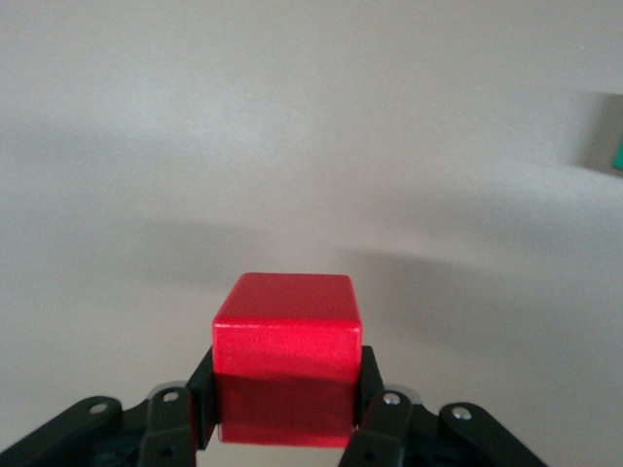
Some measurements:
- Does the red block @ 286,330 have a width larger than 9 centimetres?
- No.
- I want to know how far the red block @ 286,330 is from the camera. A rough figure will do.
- ~12 centimetres.
